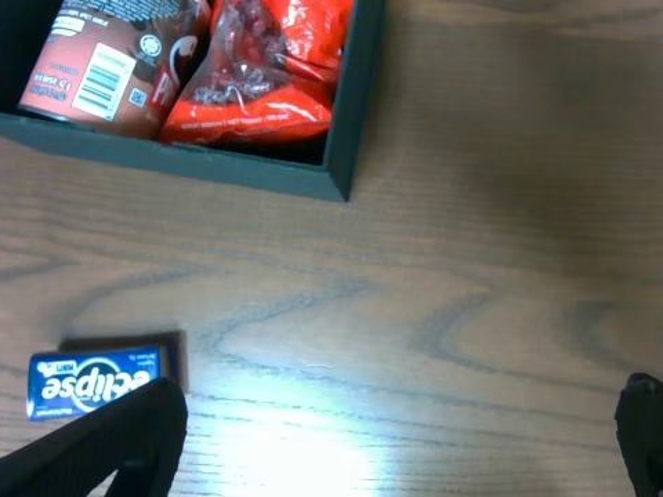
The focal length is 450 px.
distance from fingertips to the can near (115, 64) - 24.5 cm.
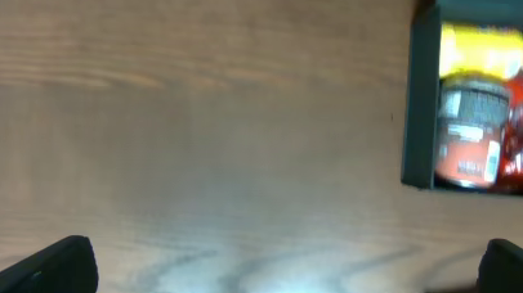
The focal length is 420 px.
distance from fingertips to the can near (474, 111) - 36.4 cm.
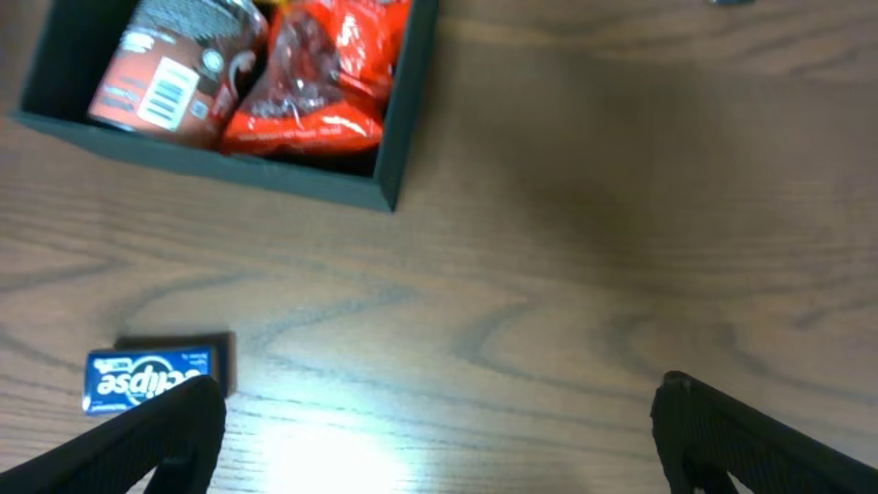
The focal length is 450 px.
distance from fingertips to the red snack bag near (309, 111) - 20.6 cm.
